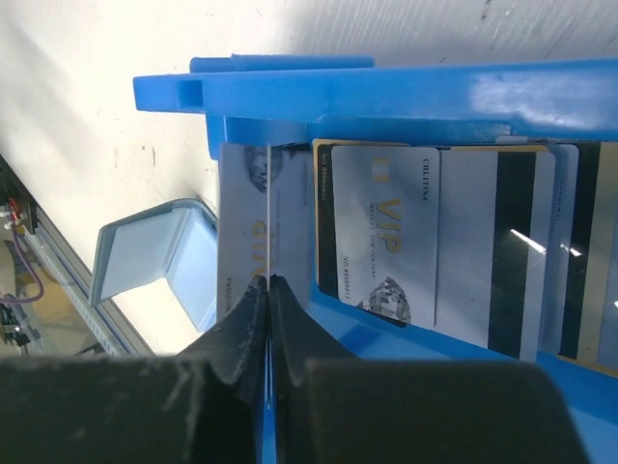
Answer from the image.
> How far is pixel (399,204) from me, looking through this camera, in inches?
About 7.7 inches
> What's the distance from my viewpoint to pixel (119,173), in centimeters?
About 38.9 centimeters
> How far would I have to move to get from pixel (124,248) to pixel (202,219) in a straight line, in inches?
About 2.5 inches
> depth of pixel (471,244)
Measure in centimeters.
About 18.2 centimeters
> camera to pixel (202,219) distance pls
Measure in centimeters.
About 30.9 centimeters
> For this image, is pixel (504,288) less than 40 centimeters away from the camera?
Yes
